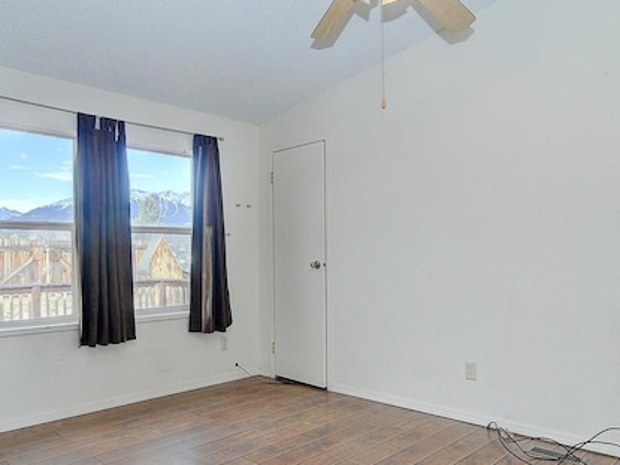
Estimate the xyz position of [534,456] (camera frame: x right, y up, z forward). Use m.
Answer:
(1.28, -1.29, 2.82)

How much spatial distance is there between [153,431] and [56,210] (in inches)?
67.4

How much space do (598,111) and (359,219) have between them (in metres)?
1.77

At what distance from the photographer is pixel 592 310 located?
9.74 ft

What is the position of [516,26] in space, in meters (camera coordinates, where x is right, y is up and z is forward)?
(1.32, 1.32, 3.33)

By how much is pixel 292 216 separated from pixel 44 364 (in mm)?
2348

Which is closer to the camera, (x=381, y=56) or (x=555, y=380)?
(x=555, y=380)

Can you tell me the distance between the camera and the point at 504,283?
3.31 meters

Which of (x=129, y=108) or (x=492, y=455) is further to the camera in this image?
(x=129, y=108)

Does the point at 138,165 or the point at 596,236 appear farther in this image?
the point at 138,165

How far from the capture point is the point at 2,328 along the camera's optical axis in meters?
3.20

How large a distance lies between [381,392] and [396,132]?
2037 millimetres

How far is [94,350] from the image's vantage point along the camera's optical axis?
3609 millimetres

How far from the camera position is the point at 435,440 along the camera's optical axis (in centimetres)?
307

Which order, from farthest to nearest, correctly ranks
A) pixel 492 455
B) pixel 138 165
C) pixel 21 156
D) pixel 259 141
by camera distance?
pixel 259 141 > pixel 138 165 > pixel 21 156 > pixel 492 455

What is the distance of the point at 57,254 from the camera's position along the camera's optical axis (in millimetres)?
3503

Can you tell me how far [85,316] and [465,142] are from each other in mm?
2955

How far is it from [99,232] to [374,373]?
7.80ft

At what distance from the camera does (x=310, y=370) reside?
437cm

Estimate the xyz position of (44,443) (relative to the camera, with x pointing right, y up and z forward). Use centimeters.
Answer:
(-166, -132, 294)

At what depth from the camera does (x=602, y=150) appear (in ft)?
9.77

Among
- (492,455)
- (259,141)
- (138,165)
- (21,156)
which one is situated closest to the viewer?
(492,455)

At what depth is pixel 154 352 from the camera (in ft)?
13.0
